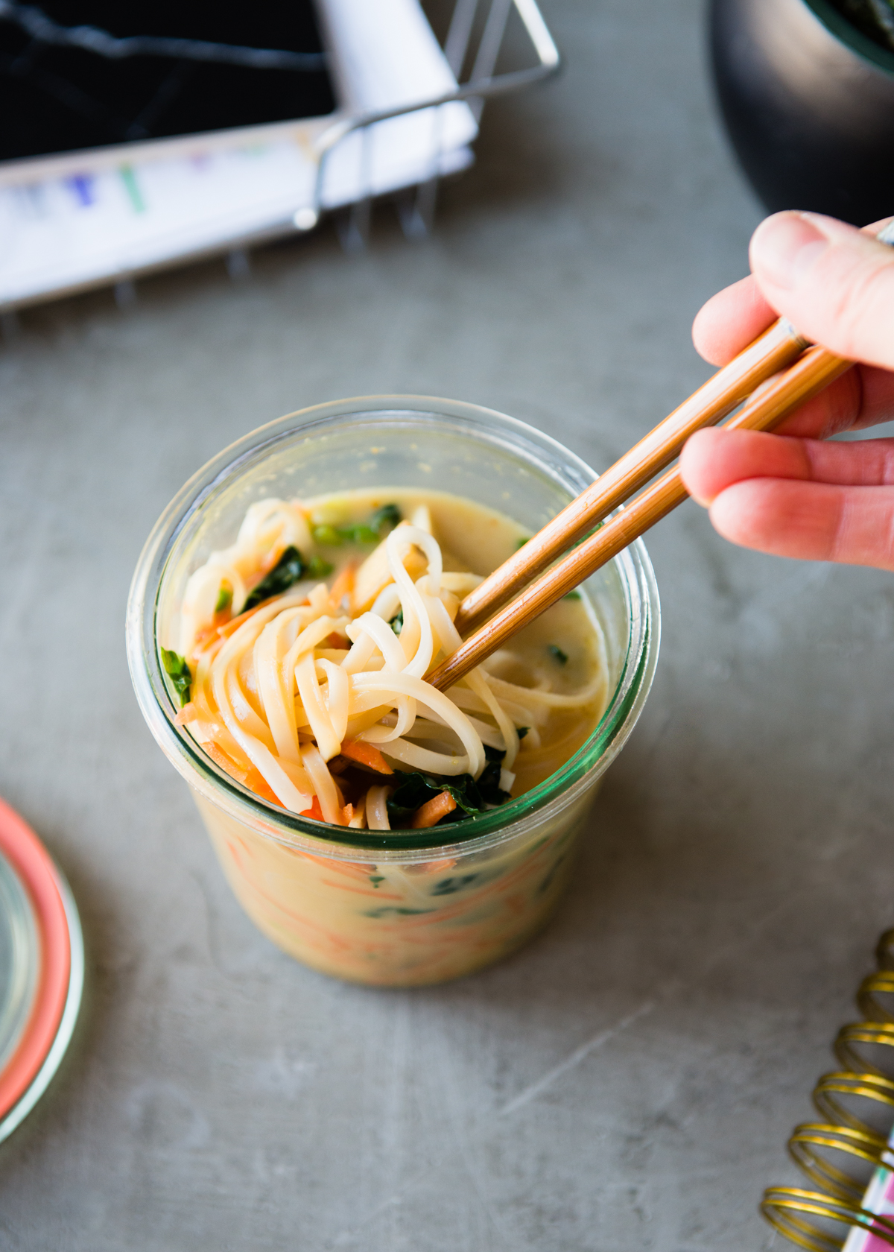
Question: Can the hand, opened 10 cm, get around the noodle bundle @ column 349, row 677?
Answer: yep

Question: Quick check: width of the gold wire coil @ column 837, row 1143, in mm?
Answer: 21 mm

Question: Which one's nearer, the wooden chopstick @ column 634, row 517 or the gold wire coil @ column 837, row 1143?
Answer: the wooden chopstick

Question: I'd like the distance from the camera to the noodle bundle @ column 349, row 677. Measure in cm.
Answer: 29.7 cm

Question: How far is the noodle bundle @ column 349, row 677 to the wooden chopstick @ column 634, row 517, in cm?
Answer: 6.4 cm

